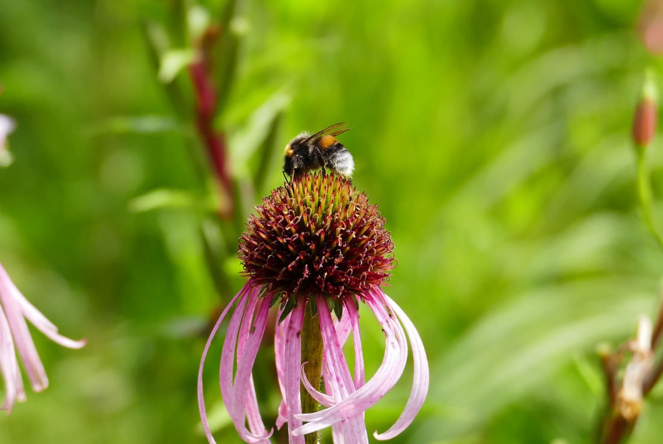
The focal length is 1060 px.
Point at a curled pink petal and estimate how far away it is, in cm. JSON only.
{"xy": [373, 383], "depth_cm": 19.9}
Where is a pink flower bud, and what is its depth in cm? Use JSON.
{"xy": [645, 112], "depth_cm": 25.0}
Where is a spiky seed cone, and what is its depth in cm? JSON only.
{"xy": [317, 240], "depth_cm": 23.1}
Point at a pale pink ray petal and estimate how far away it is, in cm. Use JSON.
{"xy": [231, 357], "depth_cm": 20.9}
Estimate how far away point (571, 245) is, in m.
0.408
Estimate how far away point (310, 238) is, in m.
0.233
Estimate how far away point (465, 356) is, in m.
0.370
